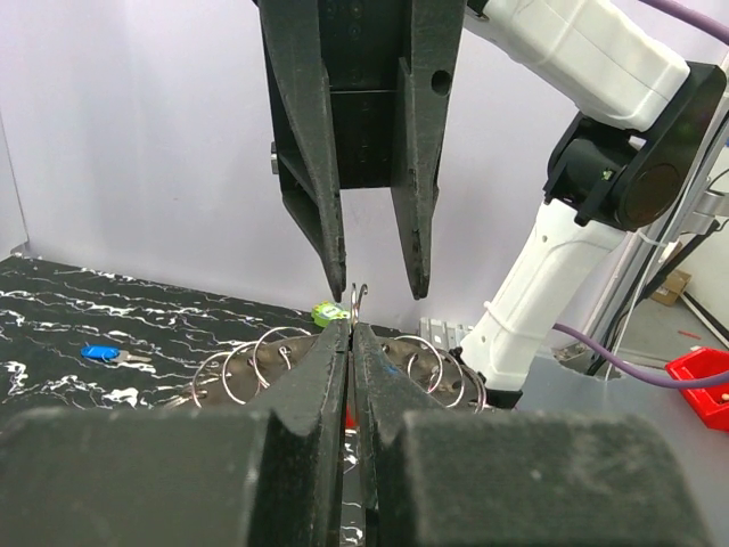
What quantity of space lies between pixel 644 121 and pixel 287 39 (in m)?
0.295

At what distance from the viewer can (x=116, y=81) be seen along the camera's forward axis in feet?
2.178

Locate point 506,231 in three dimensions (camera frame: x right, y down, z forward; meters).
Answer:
(0.241, -0.073, 0.715)

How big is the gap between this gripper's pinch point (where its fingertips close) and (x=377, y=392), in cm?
6.4

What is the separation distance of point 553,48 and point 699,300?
3063mm

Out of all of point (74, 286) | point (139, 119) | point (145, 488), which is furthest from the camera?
point (74, 286)

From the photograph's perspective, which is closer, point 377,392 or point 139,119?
point 377,392

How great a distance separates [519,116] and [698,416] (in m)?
0.555

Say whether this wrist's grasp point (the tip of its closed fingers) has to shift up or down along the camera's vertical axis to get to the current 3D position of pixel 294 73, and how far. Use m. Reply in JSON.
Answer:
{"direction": "up", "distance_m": 0.093}

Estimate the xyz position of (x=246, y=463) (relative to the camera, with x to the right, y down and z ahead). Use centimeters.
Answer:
(-0.9, 1.5, 3.6)

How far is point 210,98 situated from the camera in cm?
65.9

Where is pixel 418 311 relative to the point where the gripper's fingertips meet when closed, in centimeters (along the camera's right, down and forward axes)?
(11.5, 4.4, 65.8)

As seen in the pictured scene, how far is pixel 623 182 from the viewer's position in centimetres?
34.4

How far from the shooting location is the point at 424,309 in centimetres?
80.6

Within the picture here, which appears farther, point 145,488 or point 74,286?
point 74,286

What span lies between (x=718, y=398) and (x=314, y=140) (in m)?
0.847

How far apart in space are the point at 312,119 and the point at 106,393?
0.529 meters

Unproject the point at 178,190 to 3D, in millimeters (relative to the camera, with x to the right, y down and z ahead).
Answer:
(-294, -142, 734)

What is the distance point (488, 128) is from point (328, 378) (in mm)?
624

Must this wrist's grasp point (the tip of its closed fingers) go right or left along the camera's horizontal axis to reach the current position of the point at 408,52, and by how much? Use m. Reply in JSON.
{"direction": "right", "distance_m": 0.022}

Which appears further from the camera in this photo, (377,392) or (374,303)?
(374,303)

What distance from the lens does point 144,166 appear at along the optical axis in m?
0.722

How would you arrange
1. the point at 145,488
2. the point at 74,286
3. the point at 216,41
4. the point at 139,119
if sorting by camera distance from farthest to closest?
the point at 74,286, the point at 139,119, the point at 216,41, the point at 145,488

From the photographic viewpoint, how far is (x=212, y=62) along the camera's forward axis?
636 millimetres

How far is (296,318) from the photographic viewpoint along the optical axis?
76.0cm

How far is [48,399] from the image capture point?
532mm

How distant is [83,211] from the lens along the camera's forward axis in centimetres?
77.8
